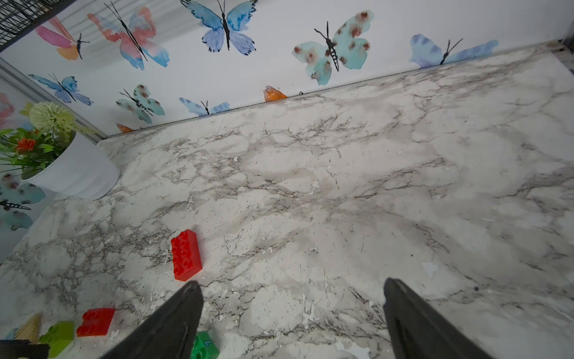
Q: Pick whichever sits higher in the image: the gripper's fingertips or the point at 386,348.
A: the gripper's fingertips
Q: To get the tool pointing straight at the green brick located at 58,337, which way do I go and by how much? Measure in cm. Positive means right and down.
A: -34.3, 24.3
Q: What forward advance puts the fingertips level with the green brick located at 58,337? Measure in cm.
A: 10.4
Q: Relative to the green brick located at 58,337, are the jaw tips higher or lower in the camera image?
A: higher
